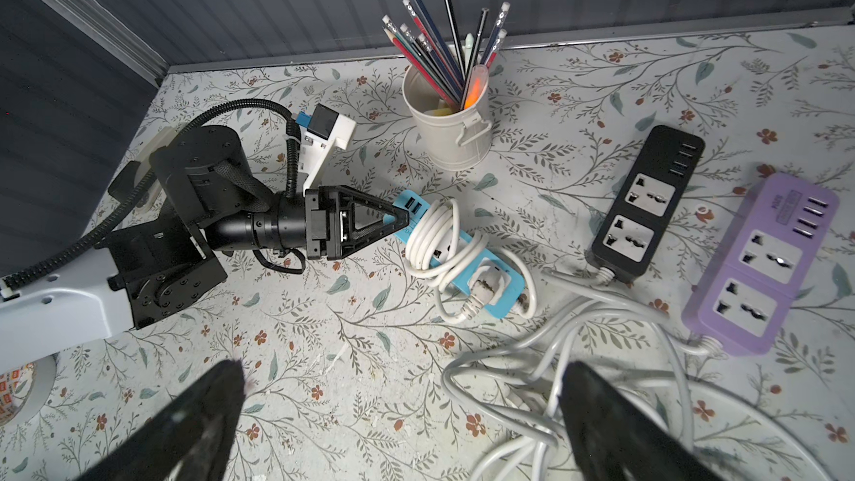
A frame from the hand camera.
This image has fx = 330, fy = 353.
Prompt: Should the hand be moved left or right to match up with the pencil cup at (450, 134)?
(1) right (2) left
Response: 1

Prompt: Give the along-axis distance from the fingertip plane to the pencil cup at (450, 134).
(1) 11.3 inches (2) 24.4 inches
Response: 1

